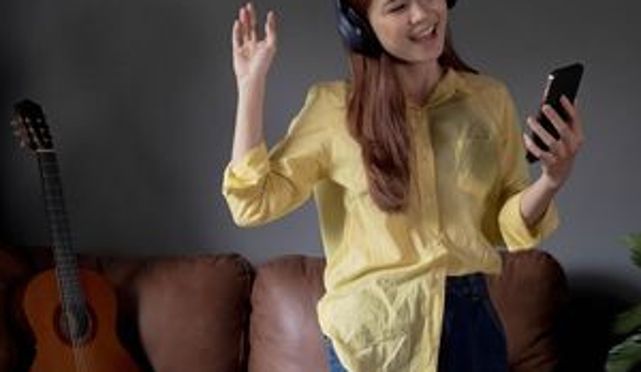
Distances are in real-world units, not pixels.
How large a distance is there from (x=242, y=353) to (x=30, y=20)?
1.18 m

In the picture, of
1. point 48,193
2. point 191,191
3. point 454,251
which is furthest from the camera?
point 191,191

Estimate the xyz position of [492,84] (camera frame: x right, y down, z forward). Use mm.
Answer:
(259, -155, 1443)

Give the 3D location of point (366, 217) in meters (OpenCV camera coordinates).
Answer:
(0.06, 0.04, 1.33)

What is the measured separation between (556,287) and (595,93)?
57 cm

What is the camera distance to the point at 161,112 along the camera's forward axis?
8.74 feet

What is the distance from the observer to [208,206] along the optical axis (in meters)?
2.67

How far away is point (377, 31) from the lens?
1333 mm

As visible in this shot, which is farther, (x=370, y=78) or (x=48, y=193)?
(x=48, y=193)

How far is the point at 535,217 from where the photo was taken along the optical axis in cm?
136

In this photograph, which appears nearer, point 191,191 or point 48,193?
point 48,193

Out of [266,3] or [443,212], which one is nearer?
[443,212]

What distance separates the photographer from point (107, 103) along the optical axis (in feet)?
8.78

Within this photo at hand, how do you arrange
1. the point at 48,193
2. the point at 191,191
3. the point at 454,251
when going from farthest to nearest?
the point at 191,191
the point at 48,193
the point at 454,251

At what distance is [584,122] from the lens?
102 inches

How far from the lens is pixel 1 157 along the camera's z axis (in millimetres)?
2724

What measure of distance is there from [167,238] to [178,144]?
0.28 metres

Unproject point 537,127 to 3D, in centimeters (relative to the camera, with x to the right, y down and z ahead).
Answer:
(30, -8, 131)

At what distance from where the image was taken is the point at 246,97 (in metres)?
1.31

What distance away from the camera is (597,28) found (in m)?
2.57

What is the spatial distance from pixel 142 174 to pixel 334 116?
1.41 meters

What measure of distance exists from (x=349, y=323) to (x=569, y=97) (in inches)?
17.6

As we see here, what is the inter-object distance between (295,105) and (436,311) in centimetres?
143
